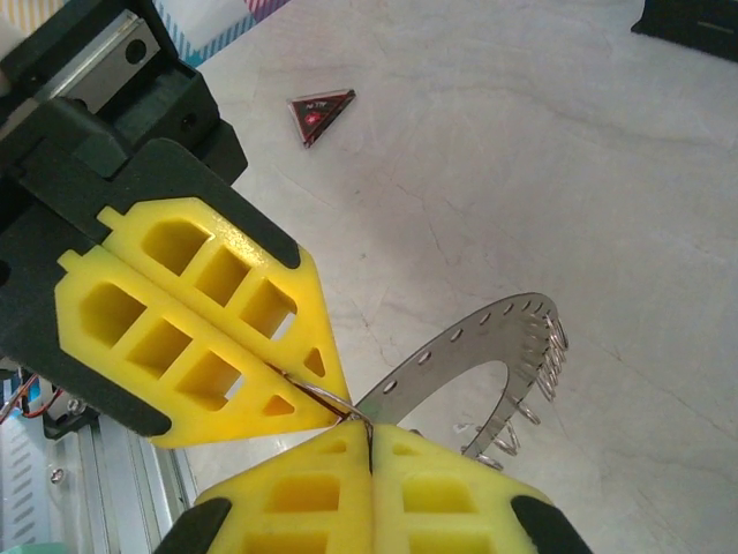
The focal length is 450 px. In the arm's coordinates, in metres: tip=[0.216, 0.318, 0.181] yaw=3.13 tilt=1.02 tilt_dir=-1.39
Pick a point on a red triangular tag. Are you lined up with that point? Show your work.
Red triangular tag: pixel (316, 110)
Going straight down, the gripper lands at: (470, 506)
Offset right in the picture ~ -0.097 m
Offset up in the picture ~ 0.326 m
Picture right, in the arm's axes = (cos(yaw), sin(yaw)) = (cos(3.13), sin(3.13)) = (-1.000, 0.012)
Picture up, in the arm's axes = (-sin(yaw), cos(yaw)) = (-0.012, -1.000)
Move = offset right * picture right + offset up * picture up = -0.097 * (-1.000, 0.012) + 0.326 * (-0.012, -1.000) = (0.093, -0.327) m
Target = tip + move = (0.216, 0.318) + (0.093, -0.327) = (0.309, -0.009) m
Distance to move = sqrt(0.093**2 + (-0.327)**2) = 0.340 m
Lined up (within 0.02 m)? 0.340 >= 0.02, so no
